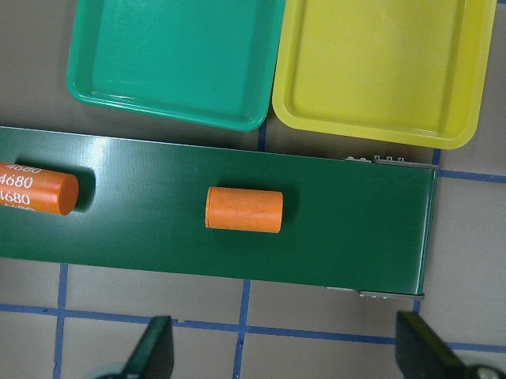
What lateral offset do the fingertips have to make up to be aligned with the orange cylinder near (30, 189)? 251 mm to the left or so.
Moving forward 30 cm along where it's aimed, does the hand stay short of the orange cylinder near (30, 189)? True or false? false
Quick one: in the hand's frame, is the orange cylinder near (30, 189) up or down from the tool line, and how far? It's 32 mm up.
